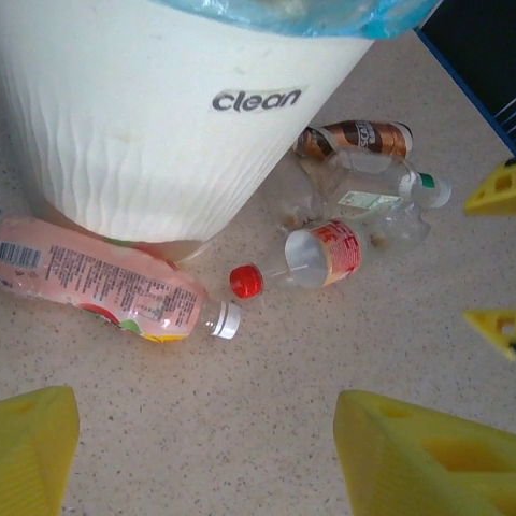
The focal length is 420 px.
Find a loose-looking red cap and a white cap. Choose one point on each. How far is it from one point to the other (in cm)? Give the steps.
Loose-looking red cap: pixel (245, 278), depth ≈ 37.8 cm
White cap: pixel (231, 312), depth ≈ 35.2 cm
Difference in the image plane ≈ 3.0 cm
Depth difference = 37.8 - 35.2 = 2.6 cm
Distance = √(difference in the image plane² + depth difference²) = √(3.0² + 2.6²) = 4.0 cm
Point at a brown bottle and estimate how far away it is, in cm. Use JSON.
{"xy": [390, 139], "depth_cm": 50.4}
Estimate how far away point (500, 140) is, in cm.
68.2
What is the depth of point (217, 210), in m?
0.324
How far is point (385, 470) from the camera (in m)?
0.069
